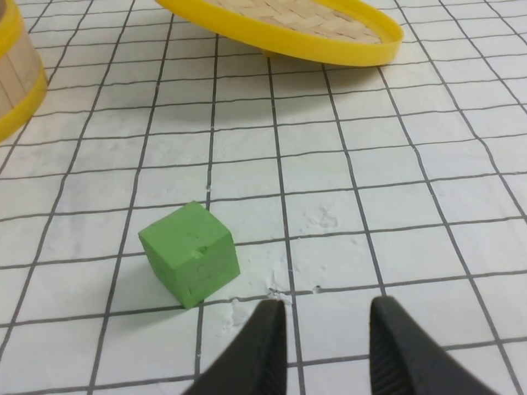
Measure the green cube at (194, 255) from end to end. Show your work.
Actual size: about 4.6 cm
Edges: (167, 215), (217, 290)
Size in the image = sqrt((217 - 167)^2 + (290 - 215)^2) = 90 px
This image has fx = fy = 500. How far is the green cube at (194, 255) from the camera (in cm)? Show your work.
Distance from the camera = focal length * actual size / size in the image = 500 * 4.6 / 90 = 25.6 cm
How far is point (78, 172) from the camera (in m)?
0.34
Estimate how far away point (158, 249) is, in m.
0.24
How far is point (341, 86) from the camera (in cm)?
41.4
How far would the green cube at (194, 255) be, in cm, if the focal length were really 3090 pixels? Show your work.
Distance from the camera = focal length * actual size / size in the image = 3090 * 4.6 / 90 = 157.9 cm
